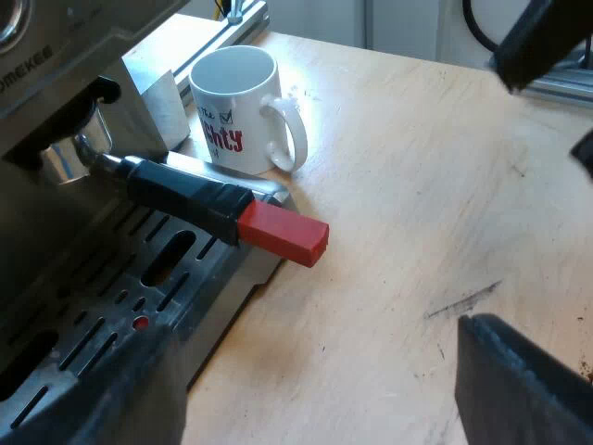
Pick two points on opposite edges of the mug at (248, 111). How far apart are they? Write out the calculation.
Actual span ≈ 12.1 cm
Edges: (228, 46), (266, 171)
Span in pixels = √((266 − 228)² + (171 − 46)²) = 131 px
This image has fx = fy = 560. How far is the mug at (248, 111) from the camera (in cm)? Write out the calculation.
Distance = focal length × actual span ÷ span in pixels = 560 × 12.1 ÷ 131 = 51.7 cm
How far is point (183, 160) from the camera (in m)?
0.49
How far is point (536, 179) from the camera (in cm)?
51.5
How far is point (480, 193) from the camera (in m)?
0.51
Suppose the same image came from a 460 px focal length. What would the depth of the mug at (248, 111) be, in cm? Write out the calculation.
Distance = focal length × actual span ÷ span in pixels = 460 × 12.1 ÷ 131 = 42.5 cm
